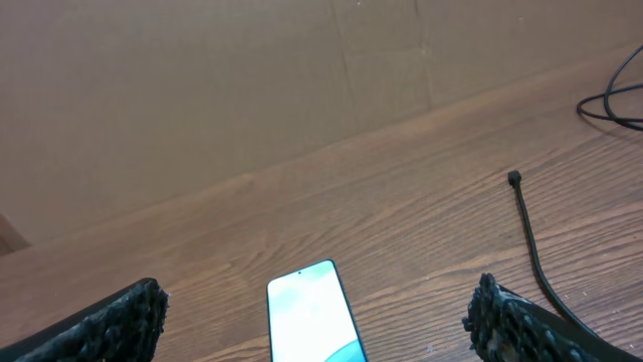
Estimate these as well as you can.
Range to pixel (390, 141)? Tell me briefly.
The distance between the lens and pixel (390, 141) is 0.571 m.

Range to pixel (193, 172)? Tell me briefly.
The distance between the lens and pixel (193, 172) is 0.614 m.

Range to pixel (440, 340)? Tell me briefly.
The distance between the lens and pixel (440, 340) is 0.249 m.

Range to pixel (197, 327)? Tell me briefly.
The distance between the lens and pixel (197, 327) is 0.330 m.

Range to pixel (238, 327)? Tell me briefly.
The distance between the lens and pixel (238, 327) is 0.315 m.

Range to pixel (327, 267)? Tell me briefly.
The distance between the lens and pixel (327, 267) is 0.339 m.

